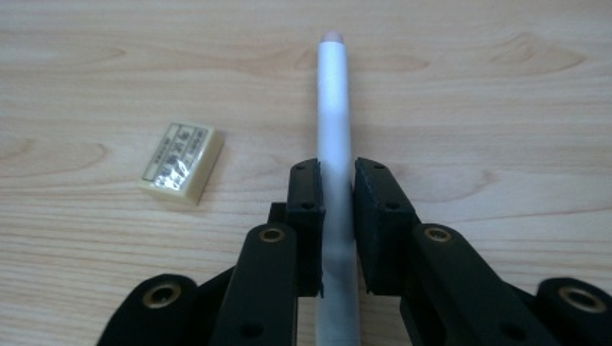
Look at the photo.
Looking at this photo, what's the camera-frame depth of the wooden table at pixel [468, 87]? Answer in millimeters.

141 millimeters.

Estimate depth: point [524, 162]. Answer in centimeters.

12.3 centimeters.

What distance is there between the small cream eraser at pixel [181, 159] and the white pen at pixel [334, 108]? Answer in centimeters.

6.3 centimeters.

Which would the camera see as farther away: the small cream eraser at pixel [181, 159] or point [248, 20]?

Point [248, 20].

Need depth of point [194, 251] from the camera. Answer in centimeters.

12.1 centimeters.

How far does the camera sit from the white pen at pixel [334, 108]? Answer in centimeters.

11.7 centimeters.

